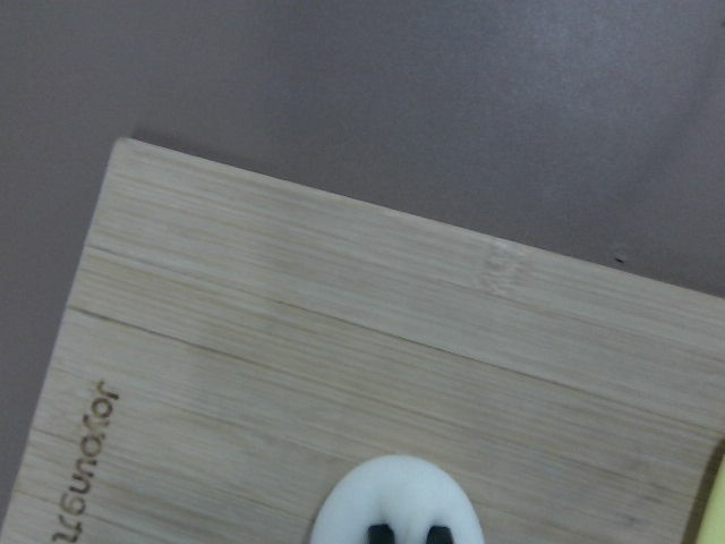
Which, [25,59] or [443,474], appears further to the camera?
[25,59]

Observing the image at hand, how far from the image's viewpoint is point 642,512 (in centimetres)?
17.1

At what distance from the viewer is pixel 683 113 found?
0.192m

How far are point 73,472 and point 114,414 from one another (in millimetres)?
26

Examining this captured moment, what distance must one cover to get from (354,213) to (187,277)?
0.064 m

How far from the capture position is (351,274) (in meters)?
0.183

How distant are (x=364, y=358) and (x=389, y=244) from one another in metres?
0.041

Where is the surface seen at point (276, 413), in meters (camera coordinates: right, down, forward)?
(-0.030, 0.050, 0.182)

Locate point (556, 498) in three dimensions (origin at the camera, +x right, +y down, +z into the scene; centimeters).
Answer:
(6.4, 7.6, 17.3)

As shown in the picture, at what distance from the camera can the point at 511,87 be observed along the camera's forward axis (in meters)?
0.197

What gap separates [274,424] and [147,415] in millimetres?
46

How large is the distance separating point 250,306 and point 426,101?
0.101 meters

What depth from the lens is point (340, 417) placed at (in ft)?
0.591

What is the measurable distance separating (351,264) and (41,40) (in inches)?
6.12

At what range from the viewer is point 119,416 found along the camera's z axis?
18.6 centimetres

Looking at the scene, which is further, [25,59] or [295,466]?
[25,59]

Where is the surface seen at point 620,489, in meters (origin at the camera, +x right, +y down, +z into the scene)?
(0.084, 0.072, 0.172)

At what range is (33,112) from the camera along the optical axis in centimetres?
20.7

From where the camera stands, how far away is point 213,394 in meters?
0.184

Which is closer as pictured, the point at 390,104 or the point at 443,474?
the point at 443,474

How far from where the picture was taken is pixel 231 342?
0.184m
